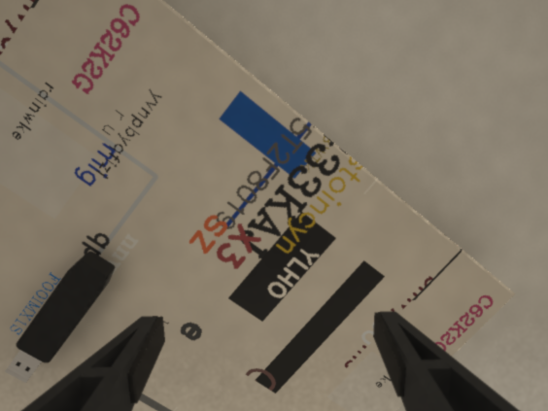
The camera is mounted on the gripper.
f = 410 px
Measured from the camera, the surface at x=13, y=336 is 15.3 centimeters away.
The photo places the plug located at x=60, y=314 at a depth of 14.0 centimeters.
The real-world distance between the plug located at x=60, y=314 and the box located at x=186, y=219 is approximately 5.2 centimeters.
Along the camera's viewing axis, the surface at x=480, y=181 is 16.9 centimeters out.
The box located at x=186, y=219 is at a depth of 14.2 centimeters.
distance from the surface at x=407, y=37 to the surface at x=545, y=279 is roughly 12.4 centimeters
